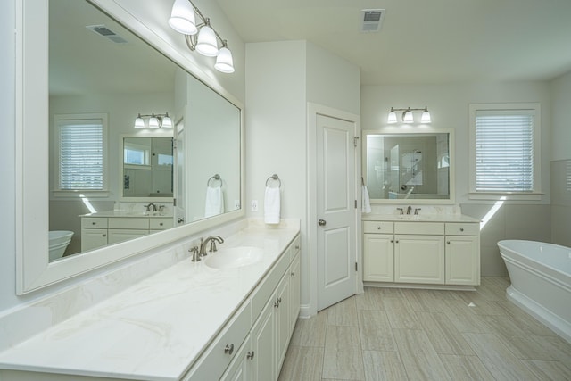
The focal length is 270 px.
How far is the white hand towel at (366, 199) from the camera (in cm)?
352.5
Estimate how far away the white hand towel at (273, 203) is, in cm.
263.5
